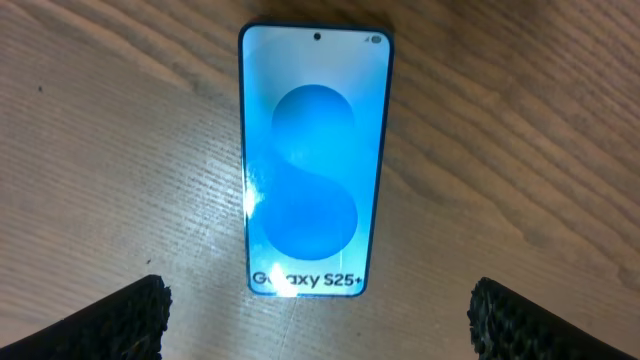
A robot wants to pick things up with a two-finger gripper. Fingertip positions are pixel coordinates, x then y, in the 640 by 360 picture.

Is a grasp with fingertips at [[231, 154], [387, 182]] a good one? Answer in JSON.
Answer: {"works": true}

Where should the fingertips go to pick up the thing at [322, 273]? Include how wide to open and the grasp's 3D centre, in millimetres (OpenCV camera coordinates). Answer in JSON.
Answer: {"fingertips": [[232, 174], [389, 179]], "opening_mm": 90, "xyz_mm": [-6, -2, 186]}

